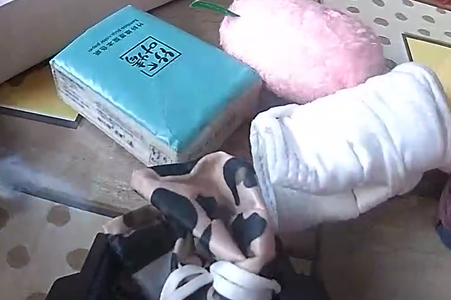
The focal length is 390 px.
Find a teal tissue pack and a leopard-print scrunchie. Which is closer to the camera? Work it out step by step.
Teal tissue pack: pixel (155, 83), depth ≈ 14.1 cm
Leopard-print scrunchie: pixel (205, 259), depth ≈ 9.8 cm
Depths: 9.8 < 14.1
Closer: leopard-print scrunchie
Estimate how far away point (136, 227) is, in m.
0.108
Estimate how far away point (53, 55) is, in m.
0.192
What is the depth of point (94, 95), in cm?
14.4
